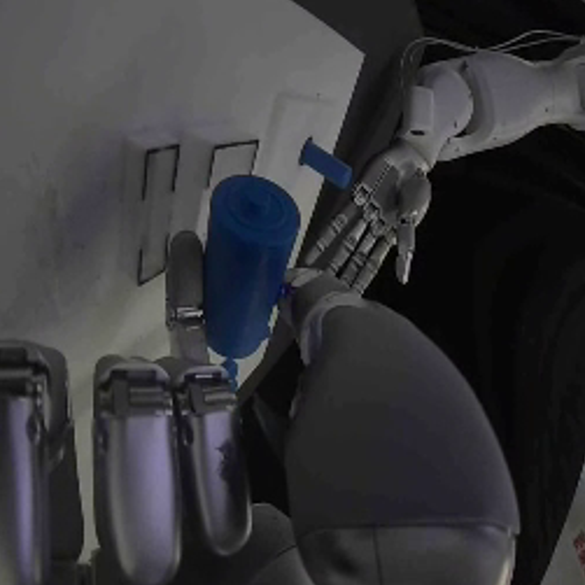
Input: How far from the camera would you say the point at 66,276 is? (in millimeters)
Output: 108 mm
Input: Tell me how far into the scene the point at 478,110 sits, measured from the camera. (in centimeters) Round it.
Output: 40 cm
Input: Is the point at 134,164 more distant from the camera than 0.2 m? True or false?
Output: False
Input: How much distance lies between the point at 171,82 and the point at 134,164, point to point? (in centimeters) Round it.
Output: 3 cm
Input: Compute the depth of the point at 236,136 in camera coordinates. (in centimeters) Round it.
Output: 16 cm
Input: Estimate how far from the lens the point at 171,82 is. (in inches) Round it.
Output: 5 in
